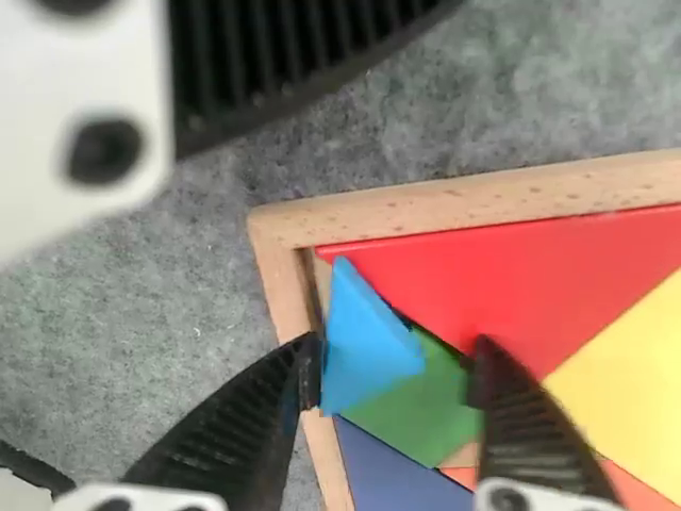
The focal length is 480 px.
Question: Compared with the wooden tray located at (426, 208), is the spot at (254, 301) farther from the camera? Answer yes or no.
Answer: Yes

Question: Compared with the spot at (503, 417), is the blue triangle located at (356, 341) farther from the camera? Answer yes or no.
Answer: Yes

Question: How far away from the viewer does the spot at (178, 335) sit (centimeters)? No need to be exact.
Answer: 14cm

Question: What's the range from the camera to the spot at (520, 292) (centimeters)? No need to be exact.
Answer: 12cm

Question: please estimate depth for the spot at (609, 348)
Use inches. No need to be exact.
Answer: 5in

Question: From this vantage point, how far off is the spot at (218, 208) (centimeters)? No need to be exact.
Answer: 12cm

